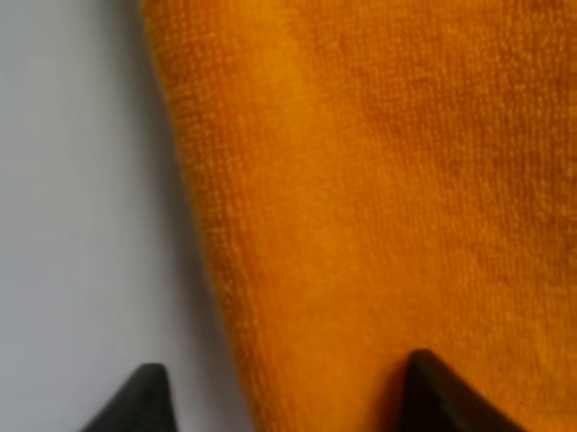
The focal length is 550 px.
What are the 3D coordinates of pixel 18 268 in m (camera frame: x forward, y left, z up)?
(0.117, 0.057, -0.011)

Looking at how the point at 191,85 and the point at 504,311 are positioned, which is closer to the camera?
the point at 191,85

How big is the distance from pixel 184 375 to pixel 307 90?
0.07 metres

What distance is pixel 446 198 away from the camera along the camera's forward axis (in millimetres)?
114

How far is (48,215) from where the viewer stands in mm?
114

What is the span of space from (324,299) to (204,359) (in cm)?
3.8

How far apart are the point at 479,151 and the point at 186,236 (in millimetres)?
63

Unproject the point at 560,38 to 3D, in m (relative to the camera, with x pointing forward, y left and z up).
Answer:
(0.103, -0.050, 0.033)

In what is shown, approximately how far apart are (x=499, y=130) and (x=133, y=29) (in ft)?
0.24

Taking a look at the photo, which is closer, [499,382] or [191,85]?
[191,85]

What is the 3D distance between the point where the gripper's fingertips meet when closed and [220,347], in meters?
0.02

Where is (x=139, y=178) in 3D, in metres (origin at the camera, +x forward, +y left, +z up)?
(0.113, 0.031, 0.008)

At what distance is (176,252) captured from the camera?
11.8 cm

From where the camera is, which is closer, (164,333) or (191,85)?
(191,85)

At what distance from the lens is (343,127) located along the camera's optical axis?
0.343 ft

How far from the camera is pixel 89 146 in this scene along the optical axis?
110mm

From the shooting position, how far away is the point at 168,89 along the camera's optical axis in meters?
0.09

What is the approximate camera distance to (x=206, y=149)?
89 millimetres

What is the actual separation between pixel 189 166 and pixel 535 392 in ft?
0.25

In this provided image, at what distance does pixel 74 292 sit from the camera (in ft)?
0.39

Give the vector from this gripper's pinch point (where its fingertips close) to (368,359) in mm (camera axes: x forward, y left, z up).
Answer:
(-6, -14, 0)

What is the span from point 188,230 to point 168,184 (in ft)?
0.04

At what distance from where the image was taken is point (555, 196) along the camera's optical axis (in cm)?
11.2

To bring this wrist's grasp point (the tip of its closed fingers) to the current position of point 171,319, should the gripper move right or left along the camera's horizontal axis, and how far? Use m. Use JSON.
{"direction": "left", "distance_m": 0.029}
